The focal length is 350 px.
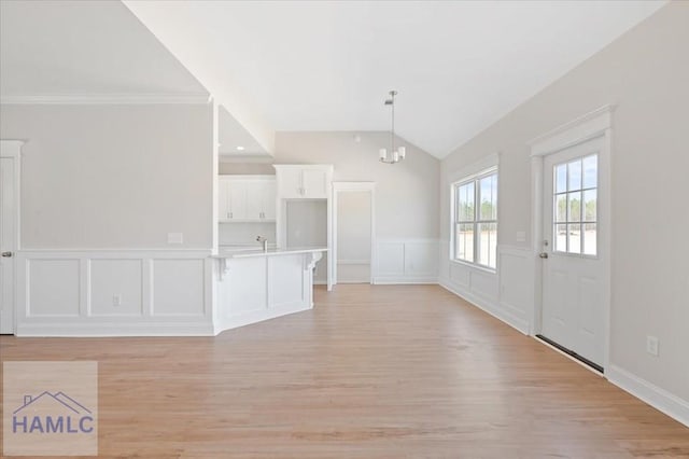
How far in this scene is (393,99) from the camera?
5184 millimetres

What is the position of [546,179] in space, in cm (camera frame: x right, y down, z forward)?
(217, -54, 377)

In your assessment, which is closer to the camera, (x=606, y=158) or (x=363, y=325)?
(x=606, y=158)

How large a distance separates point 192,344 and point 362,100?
4.09 meters

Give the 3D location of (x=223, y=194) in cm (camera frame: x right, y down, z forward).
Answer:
(-250, -72, 726)

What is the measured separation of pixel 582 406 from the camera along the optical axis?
2.39m

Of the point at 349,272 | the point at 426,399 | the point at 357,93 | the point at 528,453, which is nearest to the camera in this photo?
the point at 528,453

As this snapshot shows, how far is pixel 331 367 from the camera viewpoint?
3.04 metres

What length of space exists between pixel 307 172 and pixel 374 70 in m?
3.17

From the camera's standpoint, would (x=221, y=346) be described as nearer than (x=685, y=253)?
No

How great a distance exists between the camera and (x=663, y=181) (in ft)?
7.54

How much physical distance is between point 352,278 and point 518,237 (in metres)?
4.51

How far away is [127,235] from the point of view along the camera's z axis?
3.93 metres

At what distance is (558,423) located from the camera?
2191 millimetres

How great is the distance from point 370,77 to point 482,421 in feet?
12.6

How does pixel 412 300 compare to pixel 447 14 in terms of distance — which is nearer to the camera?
pixel 447 14

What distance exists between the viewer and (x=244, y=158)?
740 centimetres

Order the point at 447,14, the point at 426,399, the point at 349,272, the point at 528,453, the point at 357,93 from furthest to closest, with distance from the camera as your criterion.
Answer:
1. the point at 349,272
2. the point at 357,93
3. the point at 447,14
4. the point at 426,399
5. the point at 528,453

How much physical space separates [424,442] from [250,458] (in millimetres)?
972

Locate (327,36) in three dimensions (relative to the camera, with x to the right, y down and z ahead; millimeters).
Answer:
(-163, -1890, 3436)

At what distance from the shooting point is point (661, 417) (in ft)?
7.31

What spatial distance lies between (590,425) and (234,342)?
10.2ft

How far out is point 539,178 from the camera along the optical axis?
382cm
